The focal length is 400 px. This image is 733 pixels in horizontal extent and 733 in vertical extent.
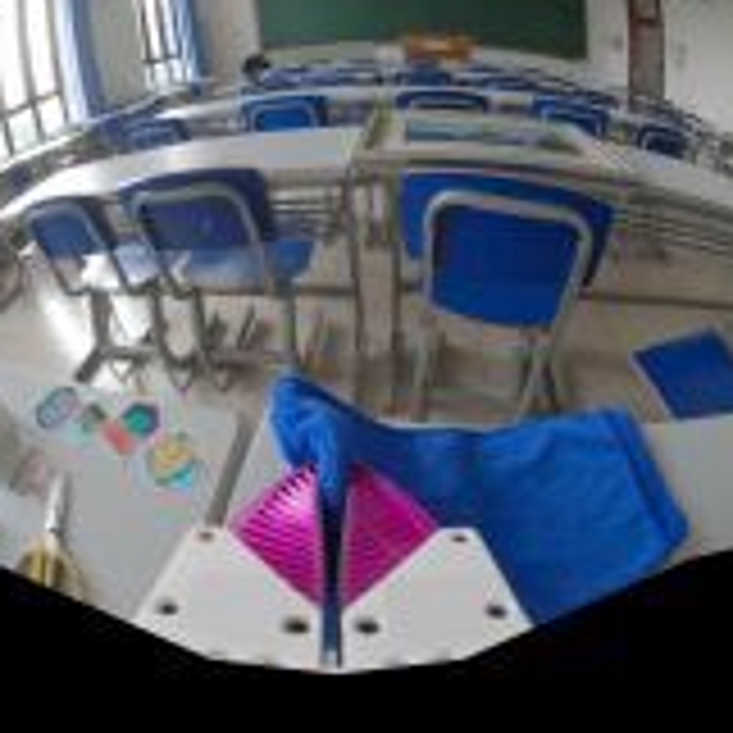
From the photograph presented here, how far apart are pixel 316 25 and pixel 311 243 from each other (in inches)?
226.30

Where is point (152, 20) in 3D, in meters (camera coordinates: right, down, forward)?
(-3.009, -4.829, 3.348)

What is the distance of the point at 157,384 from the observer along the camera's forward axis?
1.38 m

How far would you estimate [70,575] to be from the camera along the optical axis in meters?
0.19

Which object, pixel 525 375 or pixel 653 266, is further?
pixel 653 266

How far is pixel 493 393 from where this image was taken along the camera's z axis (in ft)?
4.25

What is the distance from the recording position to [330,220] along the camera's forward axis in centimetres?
102.4

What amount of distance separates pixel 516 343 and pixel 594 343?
0.37 meters

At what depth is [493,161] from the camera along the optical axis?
0.69m

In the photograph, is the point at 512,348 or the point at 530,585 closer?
the point at 530,585

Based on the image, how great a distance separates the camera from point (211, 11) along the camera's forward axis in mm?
3972

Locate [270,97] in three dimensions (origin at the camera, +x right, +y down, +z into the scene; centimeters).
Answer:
(-40.5, -115.8, 141.1)

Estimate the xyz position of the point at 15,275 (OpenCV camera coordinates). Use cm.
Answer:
(-258.7, -56.8, 201.7)

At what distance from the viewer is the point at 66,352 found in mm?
1521

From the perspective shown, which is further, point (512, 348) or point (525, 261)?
point (512, 348)

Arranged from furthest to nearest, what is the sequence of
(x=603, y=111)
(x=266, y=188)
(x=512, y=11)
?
(x=512, y=11), (x=603, y=111), (x=266, y=188)

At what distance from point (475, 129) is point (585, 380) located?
97.1cm

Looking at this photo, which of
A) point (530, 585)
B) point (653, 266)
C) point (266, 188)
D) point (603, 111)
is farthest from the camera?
point (653, 266)

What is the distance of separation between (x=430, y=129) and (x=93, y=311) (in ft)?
4.11

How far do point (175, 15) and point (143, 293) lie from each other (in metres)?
5.98

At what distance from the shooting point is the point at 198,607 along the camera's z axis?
2.68 inches

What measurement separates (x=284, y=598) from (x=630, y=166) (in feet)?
3.59

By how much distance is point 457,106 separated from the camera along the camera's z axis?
1260 millimetres
